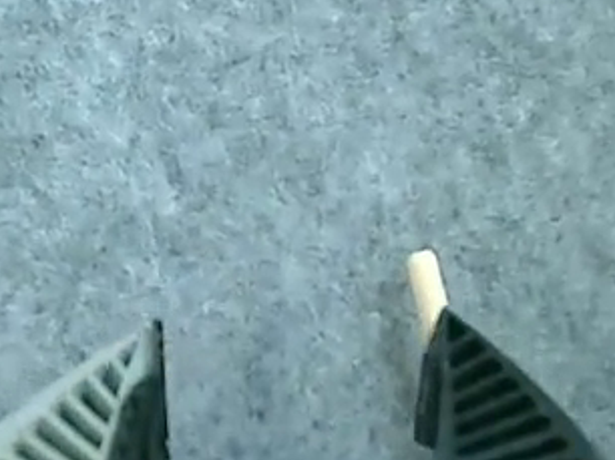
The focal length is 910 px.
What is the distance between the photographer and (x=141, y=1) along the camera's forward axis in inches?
6.43

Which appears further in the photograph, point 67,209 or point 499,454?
point 67,209

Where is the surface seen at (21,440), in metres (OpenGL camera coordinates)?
(-0.032, -0.024, -0.101)

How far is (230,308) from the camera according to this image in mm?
163

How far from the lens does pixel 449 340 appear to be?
0.127 m

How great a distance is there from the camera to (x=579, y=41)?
0.586 ft

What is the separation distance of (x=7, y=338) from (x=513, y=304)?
0.304ft

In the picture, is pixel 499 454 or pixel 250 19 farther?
pixel 250 19

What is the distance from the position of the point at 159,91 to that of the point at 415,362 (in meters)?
0.068

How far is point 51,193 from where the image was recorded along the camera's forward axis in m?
0.158

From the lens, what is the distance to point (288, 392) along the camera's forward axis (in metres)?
0.163

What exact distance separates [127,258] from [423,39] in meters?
0.069

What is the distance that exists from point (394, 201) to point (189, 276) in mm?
41

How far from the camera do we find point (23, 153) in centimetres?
15.8

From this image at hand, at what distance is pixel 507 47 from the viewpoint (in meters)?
0.176

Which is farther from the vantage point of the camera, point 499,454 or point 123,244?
point 123,244

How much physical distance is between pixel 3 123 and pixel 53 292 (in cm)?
3.1

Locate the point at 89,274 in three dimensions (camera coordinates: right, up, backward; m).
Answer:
(-0.039, -0.008, -0.158)

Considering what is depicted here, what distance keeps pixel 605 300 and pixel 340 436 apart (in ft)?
0.189

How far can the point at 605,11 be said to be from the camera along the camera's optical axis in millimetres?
180

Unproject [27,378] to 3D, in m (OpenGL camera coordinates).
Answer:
(-0.049, -0.026, -0.155)
